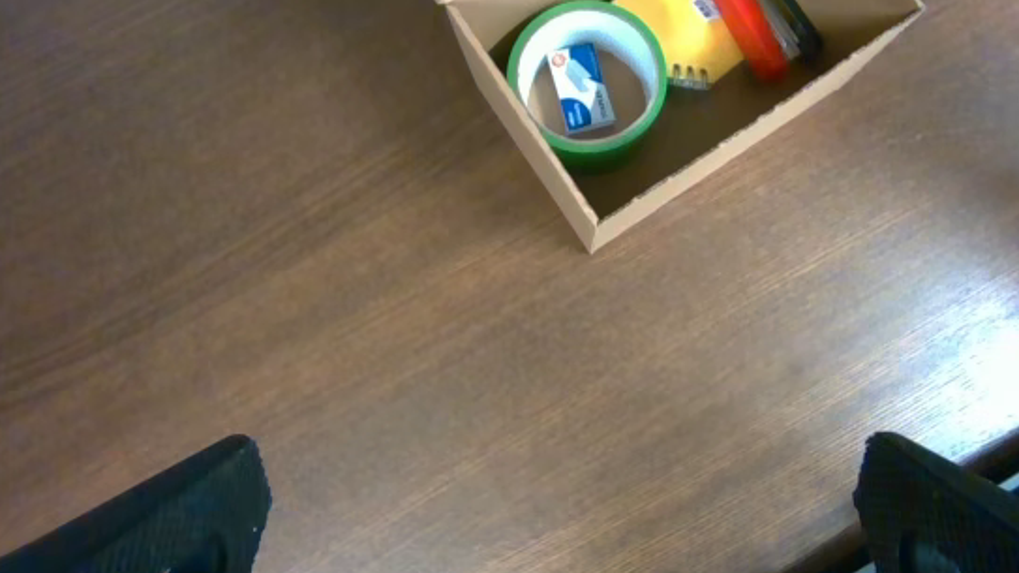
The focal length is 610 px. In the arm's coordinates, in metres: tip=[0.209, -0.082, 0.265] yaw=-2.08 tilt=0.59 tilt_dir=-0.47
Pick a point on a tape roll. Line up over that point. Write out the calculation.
Tape roll: pixel (578, 21)
Spot straight below the gripper: (582, 367)
Gap right in the image: about -0.001 m
Gap up in the image: about 0.200 m
Image right, in the arm's axes = (cos(yaw), sin(yaw)) = (cos(-2.08), sin(-2.08)) = (-0.487, -0.873)
Image up, in the arm's axes = (-sin(yaw), cos(yaw)) = (0.873, -0.487)
Move = gap right * image right + gap up * image up = -0.001 * (-0.487, -0.873) + 0.200 * (0.873, -0.487) = (0.175, -0.097) m
Target = tip + move = (0.209, -0.082) + (0.175, -0.097) = (0.384, -0.179) m
Distance to move = sqrt(0.175^2 + (-0.097)^2) = 0.200 m
Lined up to begin with (within 0.02 m)? 0.200 >= 0.02, so no
